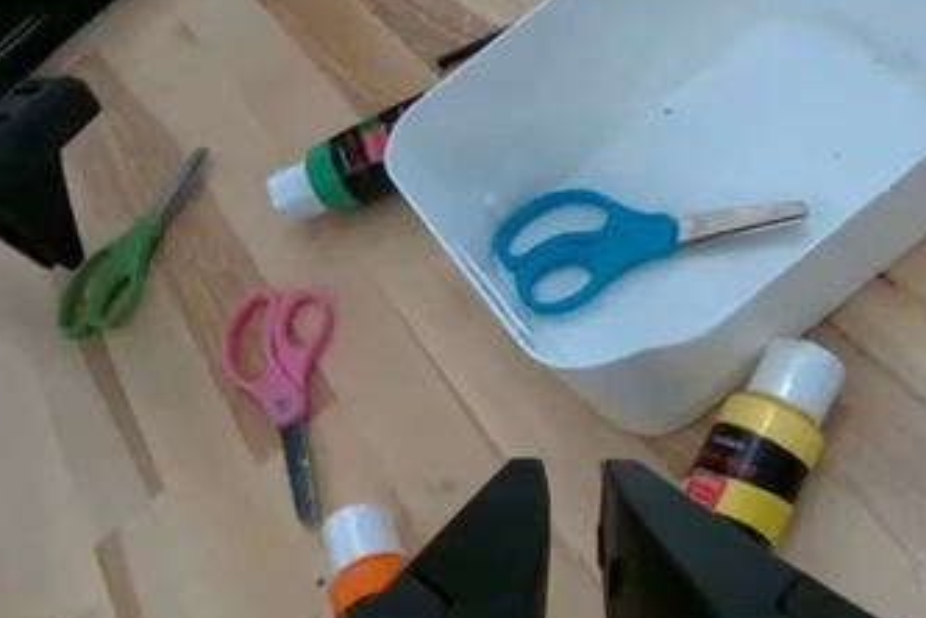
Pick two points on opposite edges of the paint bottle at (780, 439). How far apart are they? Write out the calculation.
True size ~ 3.4 cm
Edges: (720, 409), (820, 459)
Size in the image = sqrt((820 - 720)**2 + (459 - 409)**2) = 112 px
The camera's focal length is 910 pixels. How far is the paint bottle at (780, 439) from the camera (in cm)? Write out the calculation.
Distance from the camera = focal length * true size / size in the image = 910 * 3.4 / 112 = 27.6 cm
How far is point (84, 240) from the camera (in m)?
0.519
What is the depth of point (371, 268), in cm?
42.0
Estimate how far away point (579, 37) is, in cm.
34.5
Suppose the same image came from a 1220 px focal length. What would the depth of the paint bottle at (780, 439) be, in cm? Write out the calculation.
Distance from the camera = focal length * true size / size in the image = 1220 * 3.4 / 112 = 37.0 cm
